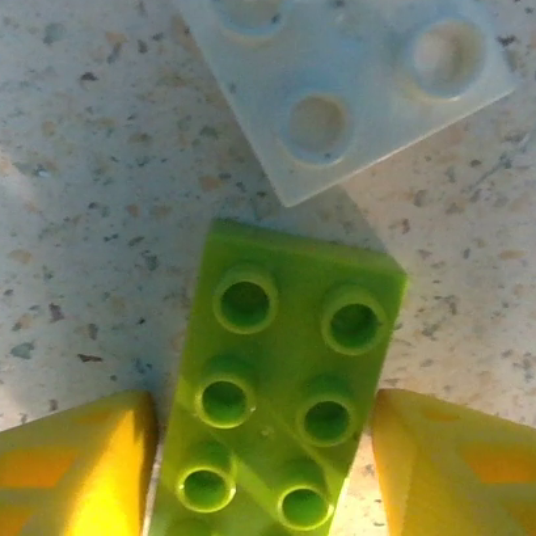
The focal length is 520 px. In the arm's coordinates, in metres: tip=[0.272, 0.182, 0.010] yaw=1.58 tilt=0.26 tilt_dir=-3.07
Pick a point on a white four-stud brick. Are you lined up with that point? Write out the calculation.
White four-stud brick: at (345, 51)
Spot straight below the gripper: (262, 417)
Error right in the image ≈ 0.010 m
Error up in the image ≈ 0.060 m
Image right, in the arm's axes = (cos(yaw), sin(yaw)) = (cos(1.58), sin(1.58)) = (-0.009, 1.000)
Image up, in the arm's axes = (-sin(yaw), cos(yaw)) = (-1.000, -0.009)
Move = error right × image right + error up × image up = 0.010 × (-0.009, 1.000) + 0.060 × (-1.000, -0.009) = (-0.060, 0.009) m
New position = tip + move = (0.272, 0.182) + (-0.060, 0.009) = (0.212, 0.191) m
Length of the move = √((-0.060)² + 0.009²) = 0.061 m
Lined up (within 0.02 m)? 0.061 ≥ 0.02, so no
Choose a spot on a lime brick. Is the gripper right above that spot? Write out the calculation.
Lime brick: at (279, 425)
Spot straight below the gripper: (262, 417)
Error right in the image ≈ 0.002 m
Error up in the image ≈ 0.005 m
Image right, in the arm's axes = (cos(yaw), sin(yaw)) = (cos(1.58), sin(1.58)) = (-0.009, 1.000)
Image up, in the arm's axes = (-sin(yaw), cos(yaw)) = (-1.000, -0.009)
Move = error right × image right + error up × image up = 0.002 × (-0.009, 1.000) + 0.005 × (-1.000, -0.009) = (-0.005, 0.002) m
New position = tip + move = (0.272, 0.182) + (-0.005, 0.002) = (0.267, 0.184) m
Length of the move = √((-0.005)² + 0.002²) = 0.005 m
Lined up (within 0.02 m)? 0.005 < 0.02, so yes
